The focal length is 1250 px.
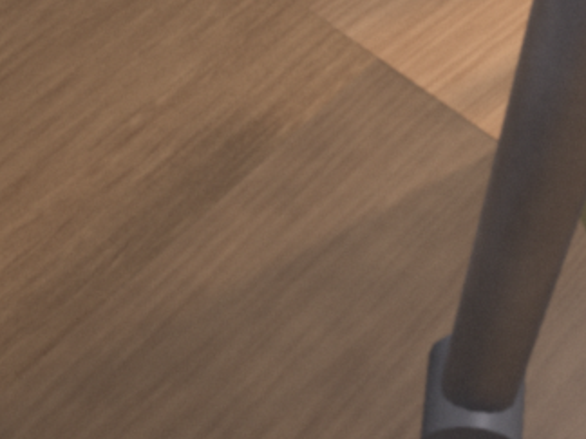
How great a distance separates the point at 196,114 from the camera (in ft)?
7.60

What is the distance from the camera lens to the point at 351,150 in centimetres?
101.6

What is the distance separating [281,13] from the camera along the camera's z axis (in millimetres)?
2467

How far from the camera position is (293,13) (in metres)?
2.46
